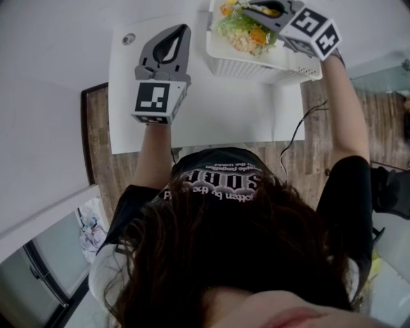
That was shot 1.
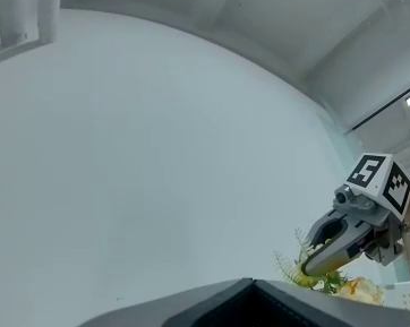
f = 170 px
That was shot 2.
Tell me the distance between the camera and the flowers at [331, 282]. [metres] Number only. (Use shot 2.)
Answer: 0.152
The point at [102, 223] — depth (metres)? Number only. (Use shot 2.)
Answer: 0.366
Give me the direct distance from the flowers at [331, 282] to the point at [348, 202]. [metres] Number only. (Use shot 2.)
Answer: 0.121
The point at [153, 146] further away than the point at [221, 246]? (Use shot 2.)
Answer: yes
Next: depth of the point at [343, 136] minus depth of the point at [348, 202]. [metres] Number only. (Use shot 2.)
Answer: 1.122
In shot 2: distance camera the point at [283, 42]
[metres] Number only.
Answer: 1.884
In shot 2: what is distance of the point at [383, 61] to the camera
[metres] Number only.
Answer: 1.241
